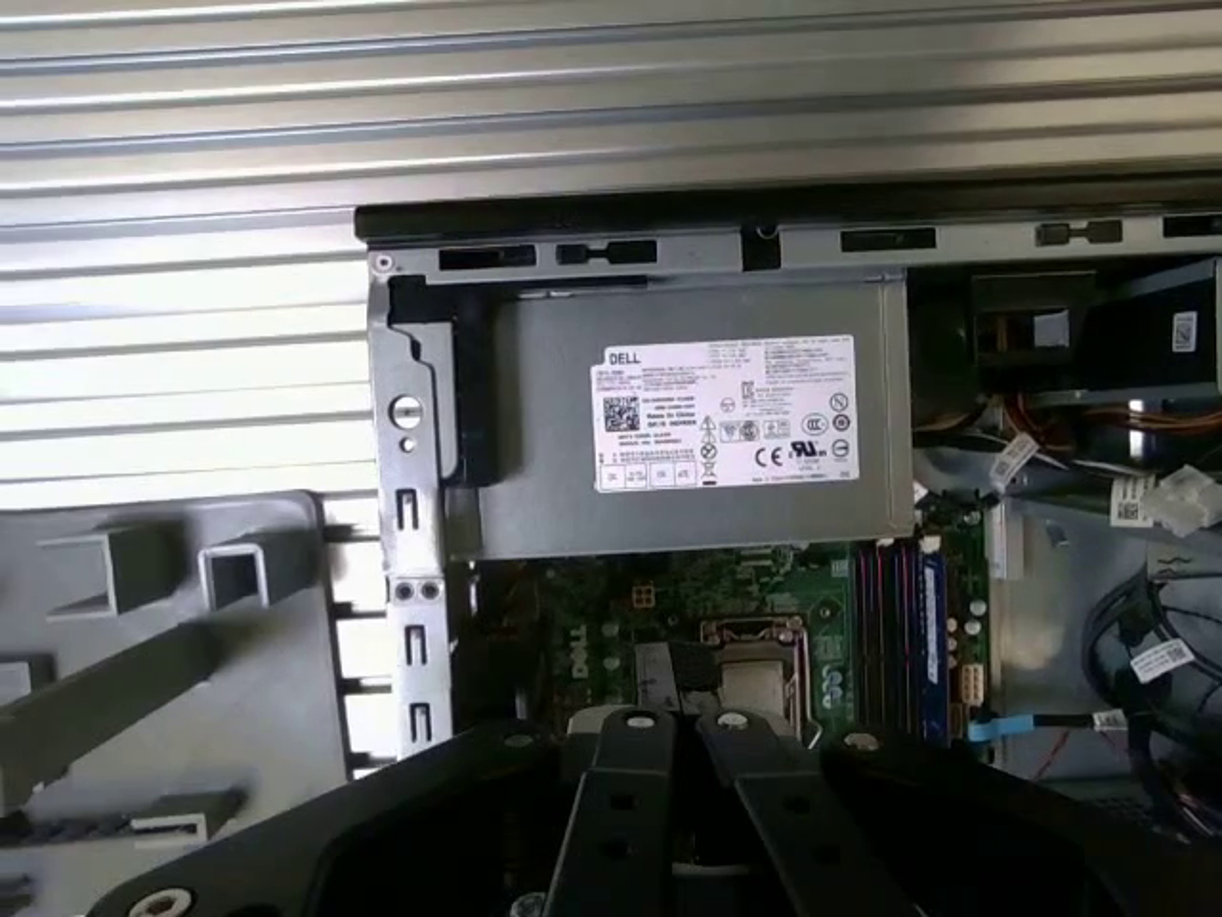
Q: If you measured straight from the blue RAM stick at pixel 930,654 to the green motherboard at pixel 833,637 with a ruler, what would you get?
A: roughly 4.5 cm
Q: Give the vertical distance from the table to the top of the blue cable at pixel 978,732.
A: roughly 2.1 cm
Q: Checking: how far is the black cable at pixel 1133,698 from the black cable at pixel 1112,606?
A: roughly 4.5 cm
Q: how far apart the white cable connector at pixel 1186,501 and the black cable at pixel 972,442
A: roughly 11.6 cm
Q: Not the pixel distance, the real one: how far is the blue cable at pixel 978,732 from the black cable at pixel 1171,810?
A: roughly 9.0 cm
